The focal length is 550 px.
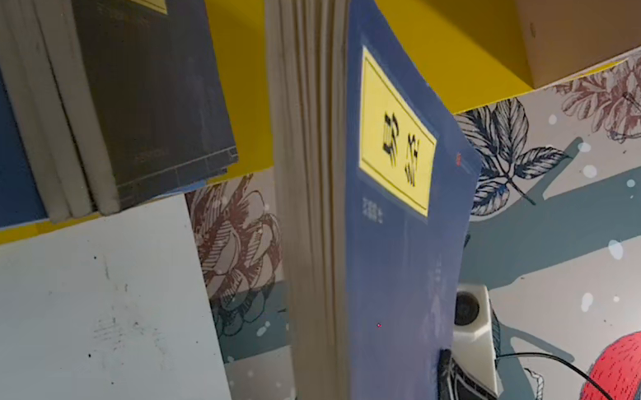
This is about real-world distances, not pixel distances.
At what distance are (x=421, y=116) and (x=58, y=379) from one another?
38.3 cm

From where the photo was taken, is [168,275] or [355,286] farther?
[168,275]

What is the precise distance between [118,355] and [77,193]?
331 mm

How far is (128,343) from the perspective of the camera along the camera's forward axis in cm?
54.4

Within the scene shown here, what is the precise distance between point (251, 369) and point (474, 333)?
0.522 metres

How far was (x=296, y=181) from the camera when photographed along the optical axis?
12.0 centimetres

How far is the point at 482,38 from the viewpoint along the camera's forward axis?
0.390 meters

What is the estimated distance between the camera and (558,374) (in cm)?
71.8

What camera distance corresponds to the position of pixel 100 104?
0.235m

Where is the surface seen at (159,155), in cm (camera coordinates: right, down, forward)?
(-7.6, -2.0, 28.1)

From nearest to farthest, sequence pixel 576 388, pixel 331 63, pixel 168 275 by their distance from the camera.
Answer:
pixel 331 63 < pixel 168 275 < pixel 576 388

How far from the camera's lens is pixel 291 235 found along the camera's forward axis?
0.122m

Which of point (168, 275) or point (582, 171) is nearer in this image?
point (168, 275)

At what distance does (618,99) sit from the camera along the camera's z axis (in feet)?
2.333

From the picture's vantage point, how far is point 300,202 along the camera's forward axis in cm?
12.0

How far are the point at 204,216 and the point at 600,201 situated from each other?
55.1 cm

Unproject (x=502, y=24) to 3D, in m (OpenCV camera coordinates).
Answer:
(0.133, -0.119, 0.387)

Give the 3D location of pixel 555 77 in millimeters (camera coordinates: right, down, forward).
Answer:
(150, -73, 337)

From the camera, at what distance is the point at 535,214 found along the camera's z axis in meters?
0.727

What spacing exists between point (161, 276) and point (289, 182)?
554 millimetres

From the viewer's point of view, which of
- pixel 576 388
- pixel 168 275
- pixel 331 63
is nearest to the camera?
pixel 331 63

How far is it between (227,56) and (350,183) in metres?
0.315
